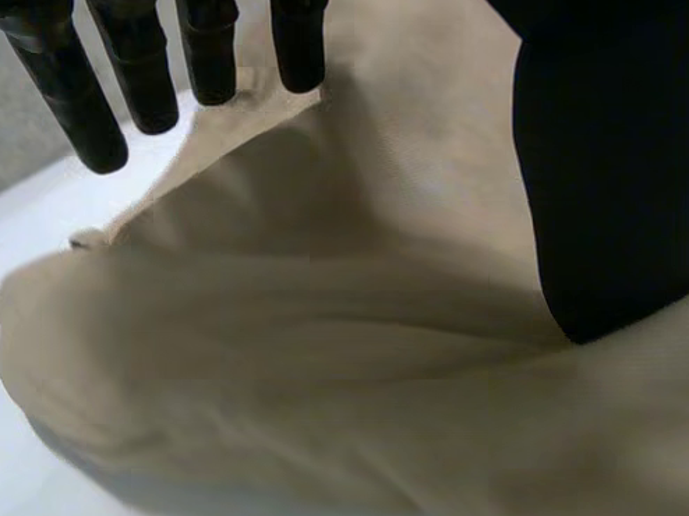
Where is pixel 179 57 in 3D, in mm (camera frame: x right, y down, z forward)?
(-220, -266, 719)

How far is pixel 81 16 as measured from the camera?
628mm

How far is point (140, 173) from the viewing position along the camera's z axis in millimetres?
414

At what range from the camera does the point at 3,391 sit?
0.226m

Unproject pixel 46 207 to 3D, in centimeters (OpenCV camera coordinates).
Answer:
(-24.4, -4.2, 43.4)

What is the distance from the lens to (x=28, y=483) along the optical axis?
0.185 metres

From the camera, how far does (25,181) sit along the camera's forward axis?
0.600m

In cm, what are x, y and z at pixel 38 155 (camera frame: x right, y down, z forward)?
(-35.9, -12.1, 62.2)

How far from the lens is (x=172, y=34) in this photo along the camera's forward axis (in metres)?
0.710

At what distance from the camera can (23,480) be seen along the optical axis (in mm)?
186

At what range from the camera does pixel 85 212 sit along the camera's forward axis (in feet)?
1.239

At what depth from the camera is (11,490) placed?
7.21 inches
